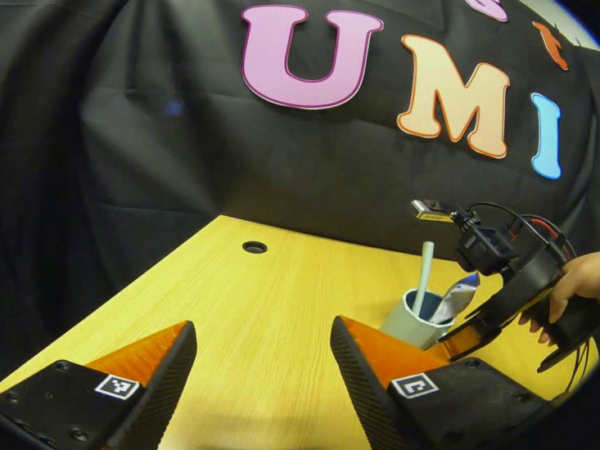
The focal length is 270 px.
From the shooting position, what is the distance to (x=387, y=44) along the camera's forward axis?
1.423 ft

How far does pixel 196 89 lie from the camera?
478 mm

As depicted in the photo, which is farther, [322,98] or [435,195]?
[435,195]

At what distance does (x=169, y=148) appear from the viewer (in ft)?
1.715

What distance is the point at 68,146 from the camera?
1.312 feet

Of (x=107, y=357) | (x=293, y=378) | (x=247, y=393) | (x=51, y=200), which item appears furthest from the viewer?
(x=51, y=200)

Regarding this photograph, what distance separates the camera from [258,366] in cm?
25.1

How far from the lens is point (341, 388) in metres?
0.237

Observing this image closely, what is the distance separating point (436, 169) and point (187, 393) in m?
0.667

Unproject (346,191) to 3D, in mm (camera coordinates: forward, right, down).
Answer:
(595, 109, -86)

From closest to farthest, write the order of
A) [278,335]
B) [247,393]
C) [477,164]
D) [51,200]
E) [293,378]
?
[247,393], [293,378], [278,335], [51,200], [477,164]

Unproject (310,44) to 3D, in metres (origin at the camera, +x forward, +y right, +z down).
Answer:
(0.439, 0.039, -0.438)

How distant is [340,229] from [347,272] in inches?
6.64

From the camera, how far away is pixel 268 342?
0.952ft

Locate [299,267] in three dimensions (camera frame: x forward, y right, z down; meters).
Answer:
(0.480, 0.000, 0.089)

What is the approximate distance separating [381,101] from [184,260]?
21.33 inches

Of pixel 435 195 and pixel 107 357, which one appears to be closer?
pixel 107 357

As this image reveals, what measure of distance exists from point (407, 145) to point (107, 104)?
0.708 meters

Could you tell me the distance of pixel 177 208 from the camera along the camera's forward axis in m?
0.588

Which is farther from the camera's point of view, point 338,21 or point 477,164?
point 477,164

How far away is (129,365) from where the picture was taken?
78 millimetres

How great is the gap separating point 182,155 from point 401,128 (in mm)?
508

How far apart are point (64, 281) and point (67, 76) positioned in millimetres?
577
